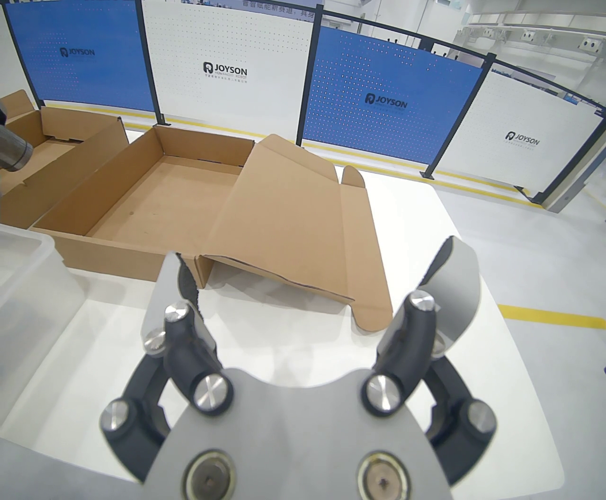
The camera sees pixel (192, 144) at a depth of 48.1 cm.
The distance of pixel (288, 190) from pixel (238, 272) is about 17.1 cm.
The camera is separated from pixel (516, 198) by 242.5 cm.
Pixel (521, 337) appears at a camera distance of 122.0 cm.
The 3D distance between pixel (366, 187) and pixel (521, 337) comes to 146.3 cm.
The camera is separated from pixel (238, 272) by 32.8 cm.
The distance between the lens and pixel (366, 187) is 54.1 cm.
